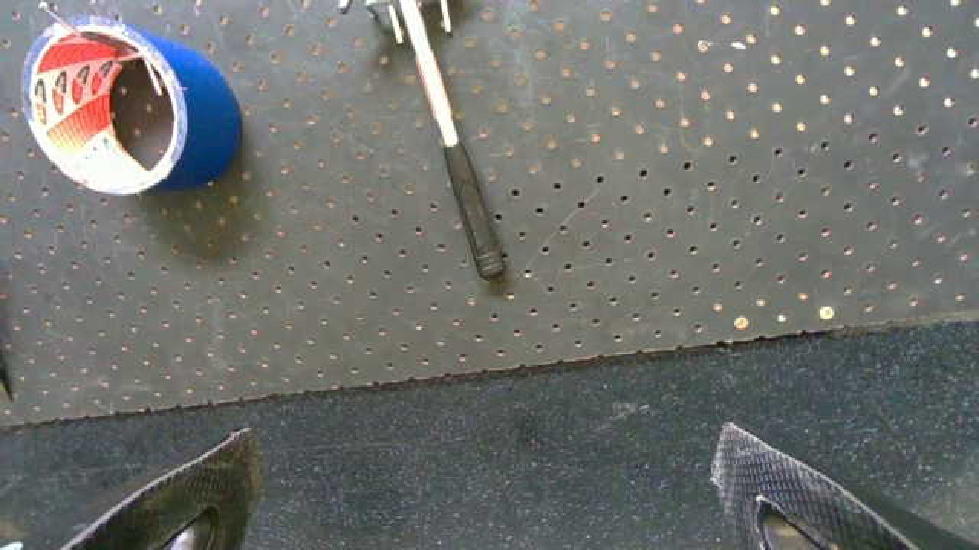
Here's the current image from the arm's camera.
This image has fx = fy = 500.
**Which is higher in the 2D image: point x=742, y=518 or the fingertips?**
The fingertips.

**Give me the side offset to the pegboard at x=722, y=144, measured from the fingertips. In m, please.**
right by 0.129

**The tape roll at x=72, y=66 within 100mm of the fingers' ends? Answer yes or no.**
No.

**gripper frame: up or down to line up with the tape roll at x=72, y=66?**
up

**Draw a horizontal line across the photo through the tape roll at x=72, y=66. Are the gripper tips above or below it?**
Below.

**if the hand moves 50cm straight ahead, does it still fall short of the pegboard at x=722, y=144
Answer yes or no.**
No.

